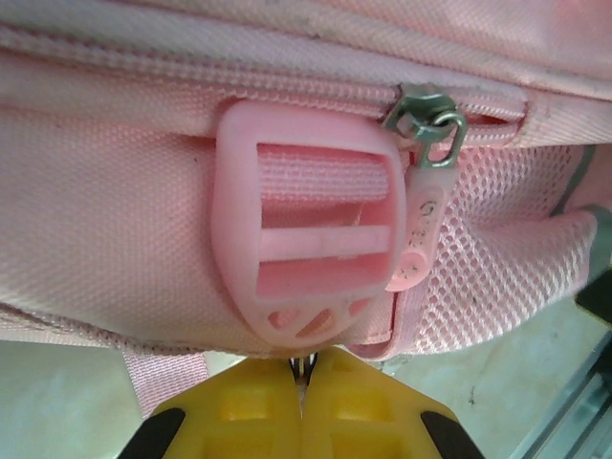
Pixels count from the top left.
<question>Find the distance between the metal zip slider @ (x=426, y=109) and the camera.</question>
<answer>Around 2.6 inches</answer>
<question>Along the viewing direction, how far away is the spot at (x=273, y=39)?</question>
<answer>Around 2.4 inches</answer>
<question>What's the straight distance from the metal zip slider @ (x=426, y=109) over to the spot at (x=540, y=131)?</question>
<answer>Around 1.2 inches</answer>
